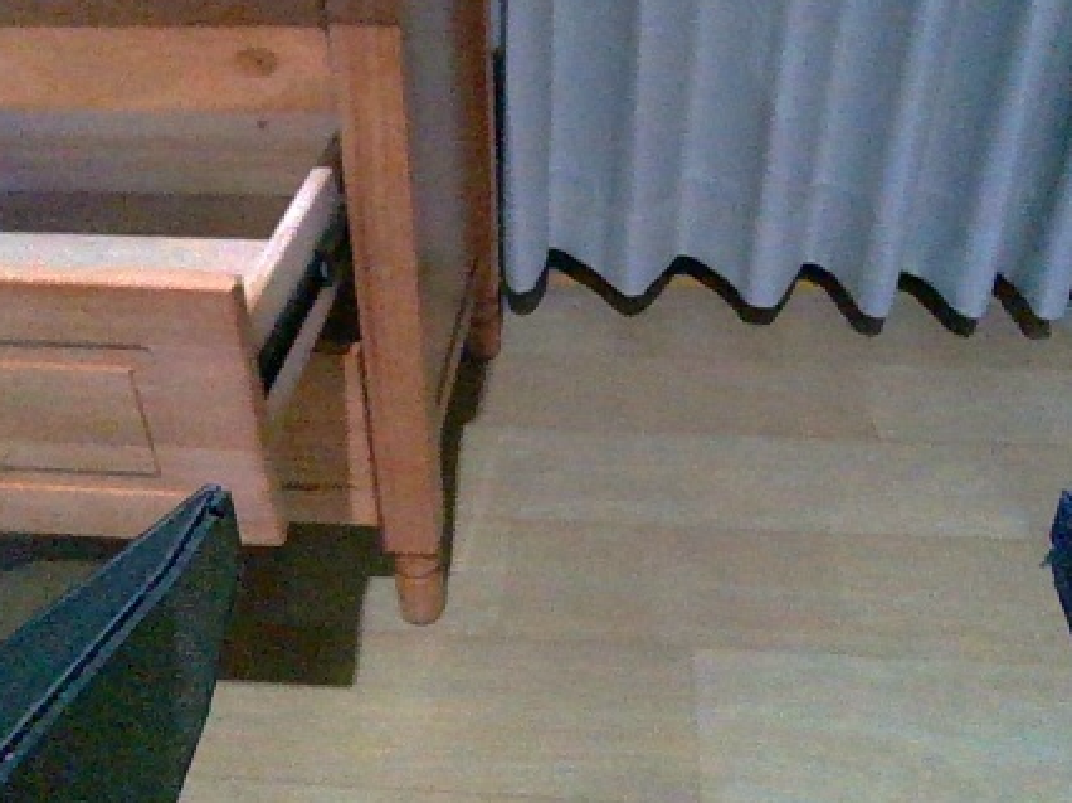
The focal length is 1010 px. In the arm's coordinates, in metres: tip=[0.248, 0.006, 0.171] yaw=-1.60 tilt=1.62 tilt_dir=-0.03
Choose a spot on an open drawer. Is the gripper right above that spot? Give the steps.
Open drawer: pixel (3, 404)
Going straight down, the gripper lands: below the image
Error right in the image ~ -0.249 m
Error up in the image ~ 0.278 m
Image right, in the arm's axes = (cos(yaw), sin(yaw)) = (cos(-1.60), sin(-1.60)) = (-0.029, -1.000)
Image up, in the arm's axes = (-sin(yaw), cos(yaw)) = (1.000, -0.029)
Move = error right * image right + error up * image up = -0.249 * (-0.029, -1.000) + 0.278 * (1.000, -0.029) = (0.285, 0.241) m
New position = tip + move = (0.248, 0.006) + (0.285, 0.241) = (0.533, 0.247) m
Distance to move = sqrt(0.285**2 + 0.241**2) = 0.373 m
Lined up (within 0.02 m)? 0.373 >= 0.02, so no
